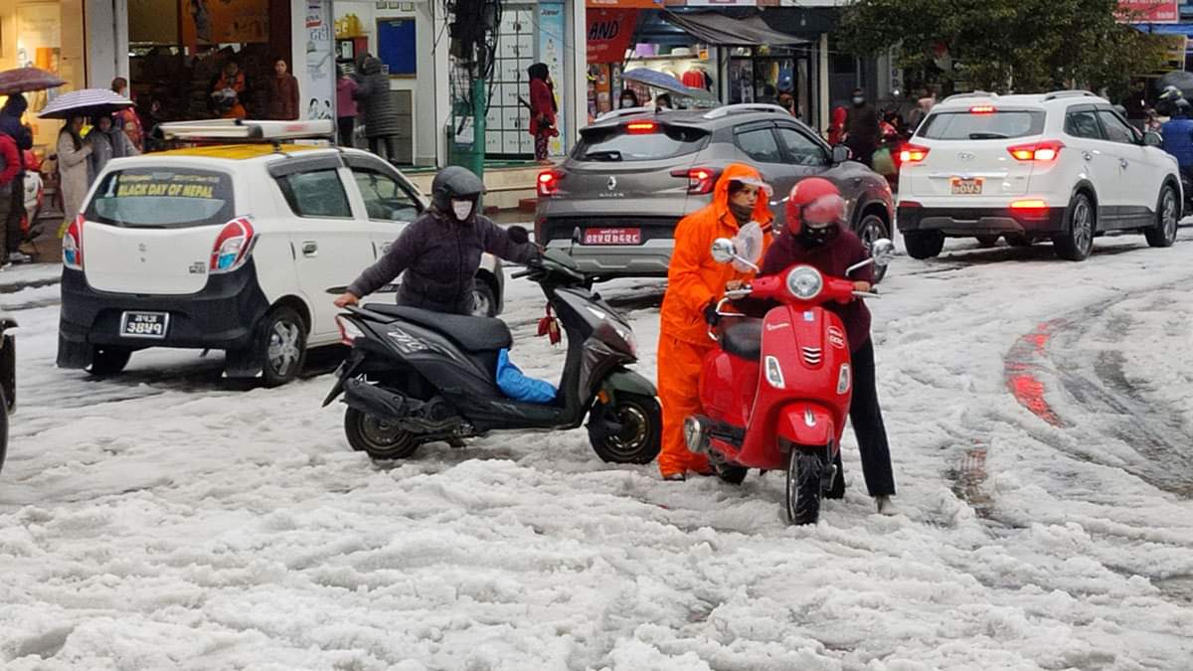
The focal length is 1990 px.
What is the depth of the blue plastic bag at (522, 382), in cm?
982.8
